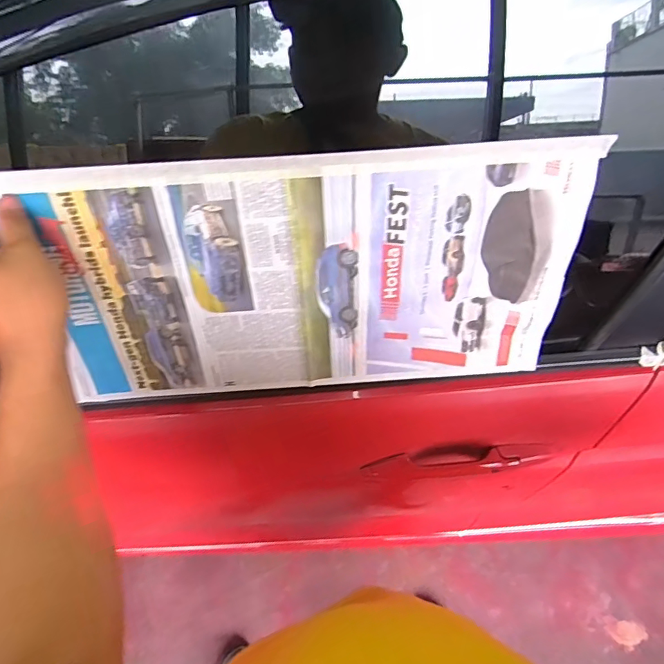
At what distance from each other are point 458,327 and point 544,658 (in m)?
1.26

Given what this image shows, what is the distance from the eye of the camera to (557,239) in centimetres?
44.8

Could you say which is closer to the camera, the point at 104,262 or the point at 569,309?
the point at 104,262

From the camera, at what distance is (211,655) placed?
1170 mm

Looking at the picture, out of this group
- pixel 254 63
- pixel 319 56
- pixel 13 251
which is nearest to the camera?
pixel 13 251

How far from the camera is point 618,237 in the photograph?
2.22m

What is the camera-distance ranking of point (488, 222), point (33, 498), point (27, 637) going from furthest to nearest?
point (488, 222) → point (33, 498) → point (27, 637)

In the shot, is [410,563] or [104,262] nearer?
[104,262]

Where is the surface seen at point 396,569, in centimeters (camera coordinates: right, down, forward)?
(18.0, 66.1, 132.3)

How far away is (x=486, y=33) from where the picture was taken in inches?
78.04

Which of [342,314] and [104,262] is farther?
[342,314]

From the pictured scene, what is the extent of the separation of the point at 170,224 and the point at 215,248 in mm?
44

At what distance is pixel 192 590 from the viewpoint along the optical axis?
1237 mm

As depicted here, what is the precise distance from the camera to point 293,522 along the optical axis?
1025 millimetres

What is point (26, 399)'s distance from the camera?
1.071ft

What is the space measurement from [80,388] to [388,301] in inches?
13.88

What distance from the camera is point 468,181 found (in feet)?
1.35

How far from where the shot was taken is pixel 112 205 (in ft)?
1.30

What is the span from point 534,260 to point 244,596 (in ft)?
3.89

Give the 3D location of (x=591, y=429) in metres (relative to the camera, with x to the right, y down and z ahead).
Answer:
(0.339, 0.127, 0.632)

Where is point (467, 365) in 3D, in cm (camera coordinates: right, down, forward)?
(15.3, 3.7, 54.4)

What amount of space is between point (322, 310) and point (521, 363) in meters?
0.24

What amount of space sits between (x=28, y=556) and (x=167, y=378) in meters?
0.24
